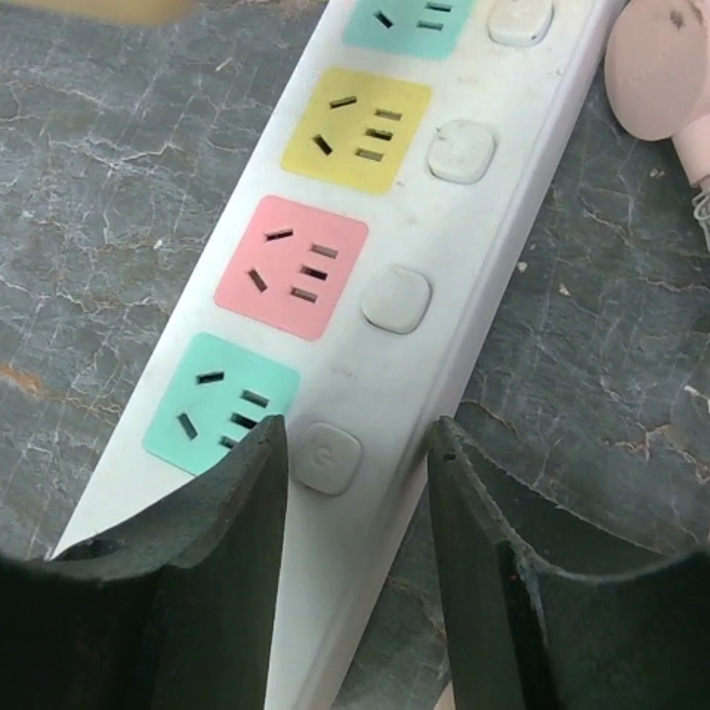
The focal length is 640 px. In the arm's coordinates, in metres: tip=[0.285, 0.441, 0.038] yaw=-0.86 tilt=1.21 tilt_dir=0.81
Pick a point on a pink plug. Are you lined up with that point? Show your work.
Pink plug: pixel (679, 62)
Going straight down, the gripper lands at: (358, 429)
Gap right in the image ≈ 0.081 m
Gap up in the image ≈ 0.085 m
Image right, in the arm's axes = (cos(yaw), sin(yaw)) = (cos(-0.86), sin(-0.86)) = (0.652, -0.758)
Image up, in the arm's axes = (-sin(yaw), cos(yaw)) = (0.758, 0.652)
Move = gap right · image right + gap up · image up = 0.081 · (0.652, -0.758) + 0.085 · (0.758, 0.652) = (0.117, -0.006) m
Goal = tip + move = (0.285, 0.441) + (0.117, -0.006) = (0.402, 0.435) m
Length of the move = √(0.117² + (-0.006)²) = 0.117 m
Lined up (within 0.02 m)? 0.117 ≥ 0.02, so no
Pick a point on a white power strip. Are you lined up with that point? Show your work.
White power strip: pixel (327, 329)
Going straight down, the gripper lands at: (358, 429)
Gap right in the image ≈ -0.008 m
Gap up in the image ≈ 0.025 m
Image right, in the arm's axes = (cos(yaw), sin(yaw)) = (cos(-0.86), sin(-0.86)) = (0.652, -0.758)
Image up, in the arm's axes = (-sin(yaw), cos(yaw)) = (0.758, 0.652)
Move = gap right · image right + gap up · image up = -0.008 · (0.652, -0.758) + 0.025 · (0.758, 0.652) = (0.014, 0.022) m
Goal = tip + move = (0.285, 0.441) + (0.014, 0.022) = (0.299, 0.463) m
Length of the move = √(0.014² + 0.022²) = 0.026 m
Lined up (within 0.02 m)? 0.026 ≥ 0.02, so no
